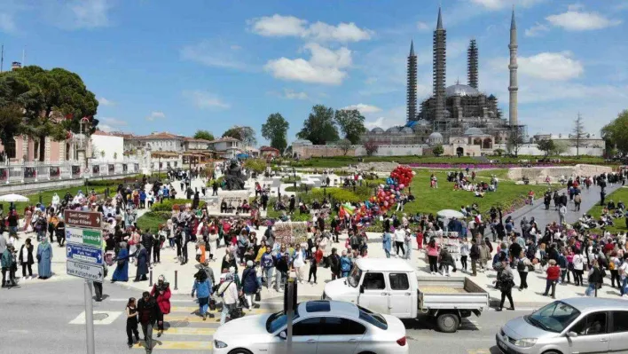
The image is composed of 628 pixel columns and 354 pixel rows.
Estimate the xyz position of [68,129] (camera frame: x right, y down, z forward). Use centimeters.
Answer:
(-2460, -480, 4856)

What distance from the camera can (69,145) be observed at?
62.0 m

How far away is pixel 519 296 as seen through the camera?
14.1 metres

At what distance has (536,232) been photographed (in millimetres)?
21453

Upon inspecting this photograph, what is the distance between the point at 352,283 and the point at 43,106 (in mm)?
43606

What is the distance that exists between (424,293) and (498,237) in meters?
13.2

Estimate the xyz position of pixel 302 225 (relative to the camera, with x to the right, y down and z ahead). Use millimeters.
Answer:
(-491, 2159, 21422)

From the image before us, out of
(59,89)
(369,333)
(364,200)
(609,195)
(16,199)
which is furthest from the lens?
(59,89)

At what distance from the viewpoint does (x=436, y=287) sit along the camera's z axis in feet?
39.8

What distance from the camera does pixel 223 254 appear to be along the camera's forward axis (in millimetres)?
19156

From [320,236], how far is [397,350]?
1054cm

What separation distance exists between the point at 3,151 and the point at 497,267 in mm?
50229

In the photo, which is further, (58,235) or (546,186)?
(546,186)

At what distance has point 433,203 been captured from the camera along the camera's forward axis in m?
33.9

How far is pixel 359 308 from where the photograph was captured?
30.4ft

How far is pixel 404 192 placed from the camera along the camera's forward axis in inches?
1423

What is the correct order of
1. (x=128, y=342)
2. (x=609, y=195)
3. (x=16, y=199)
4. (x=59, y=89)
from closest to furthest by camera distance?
(x=128, y=342) < (x=16, y=199) < (x=609, y=195) < (x=59, y=89)

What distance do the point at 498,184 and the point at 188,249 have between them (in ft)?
115

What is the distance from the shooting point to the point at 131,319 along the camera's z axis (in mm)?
9797

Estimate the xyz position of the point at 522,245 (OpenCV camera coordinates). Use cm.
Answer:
(789, 258, 1828)

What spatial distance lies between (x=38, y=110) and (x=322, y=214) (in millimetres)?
33374

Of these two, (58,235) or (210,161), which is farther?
(210,161)
